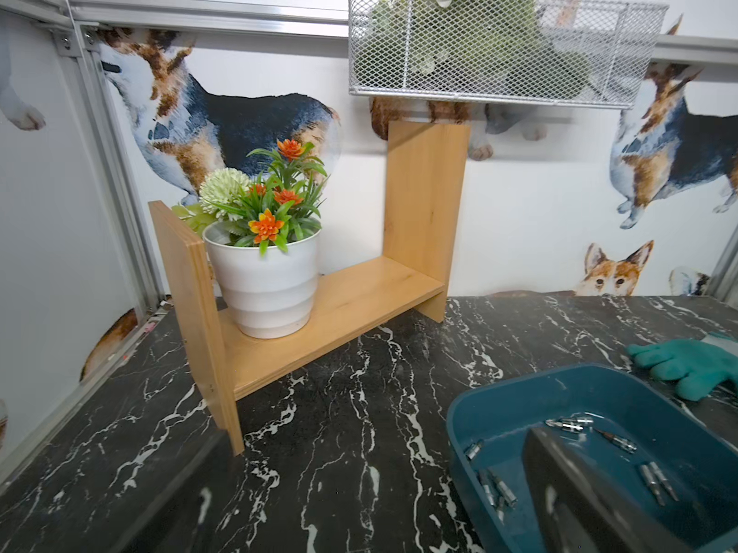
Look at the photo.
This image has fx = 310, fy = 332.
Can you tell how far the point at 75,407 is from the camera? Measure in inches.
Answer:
~15.2 in.
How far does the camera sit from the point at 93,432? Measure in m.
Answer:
~0.354 m.
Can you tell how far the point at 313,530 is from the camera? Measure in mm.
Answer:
~273 mm.
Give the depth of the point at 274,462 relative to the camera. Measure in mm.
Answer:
~326 mm.
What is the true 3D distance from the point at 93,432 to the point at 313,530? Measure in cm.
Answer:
~27.0 cm.
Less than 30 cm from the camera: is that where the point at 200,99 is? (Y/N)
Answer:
N.
